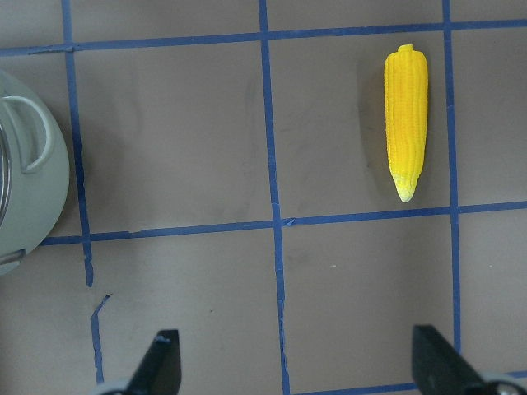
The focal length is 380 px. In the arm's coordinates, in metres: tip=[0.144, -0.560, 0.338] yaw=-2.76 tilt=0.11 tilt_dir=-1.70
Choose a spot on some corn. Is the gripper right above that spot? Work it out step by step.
Corn: at (405, 66)
Where the gripper would land: (263, 241)
Offset right in the image: about 0.168 m
Offset up in the image: about 0.206 m
Image right, in the arm's axes = (cos(yaw), sin(yaw)) = (cos(-2.76), sin(-2.76)) = (-0.928, -0.372)
Image up, in the arm's axes = (-sin(yaw), cos(yaw)) = (0.372, -0.928)
Move = offset right * image right + offset up * image up = 0.168 * (-0.928, -0.372) + 0.206 * (0.372, -0.928) = (-0.079, -0.254) m
New position = tip + move = (0.144, -0.560) + (-0.079, -0.254) = (0.065, -0.814) m
Length of the move = sqrt((-0.079)^2 + (-0.254)^2) = 0.266 m
Lined up (within 0.02 m)? 0.266 >= 0.02, so no
